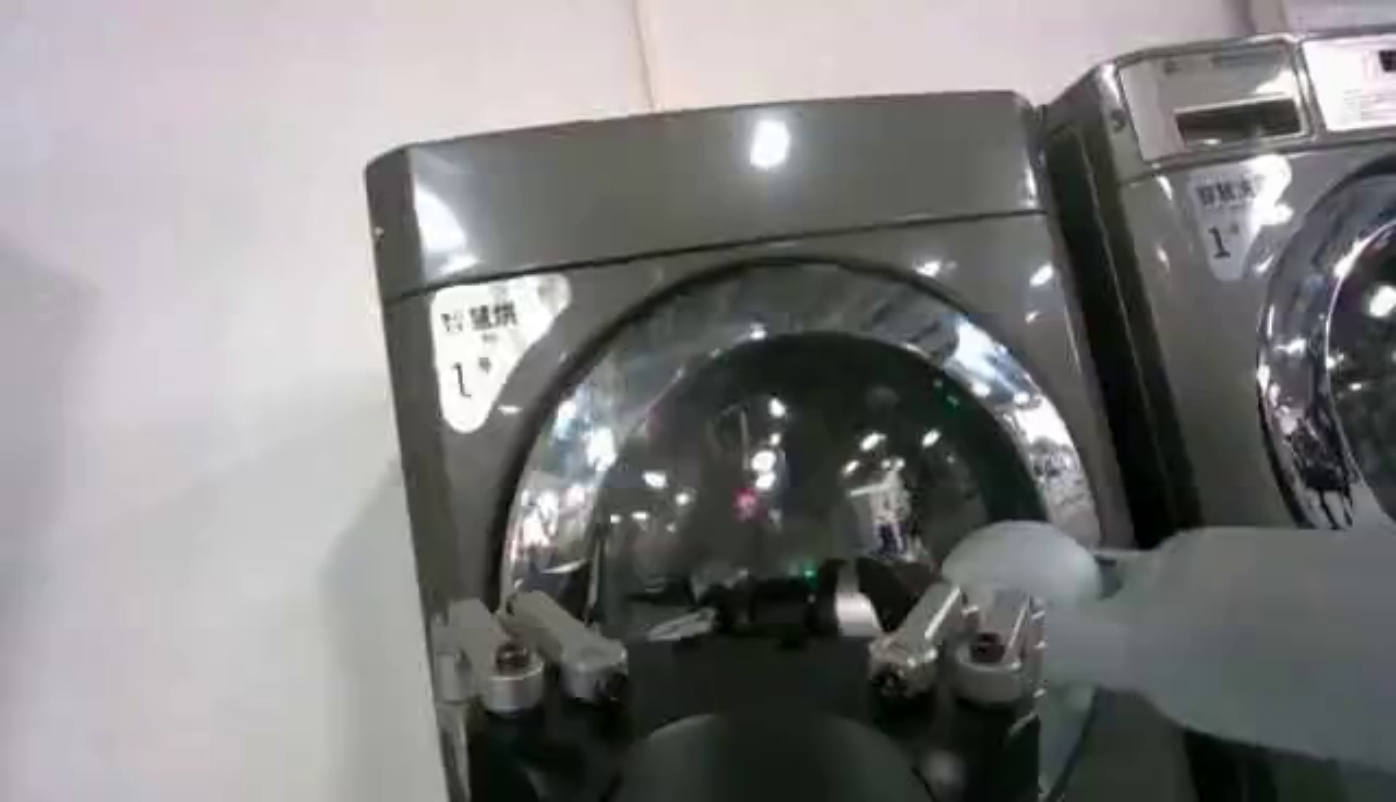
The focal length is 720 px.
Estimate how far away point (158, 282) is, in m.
1.241
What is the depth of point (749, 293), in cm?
62.7
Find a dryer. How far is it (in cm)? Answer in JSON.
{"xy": [738, 358], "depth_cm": 62.3}
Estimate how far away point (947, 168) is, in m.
0.696
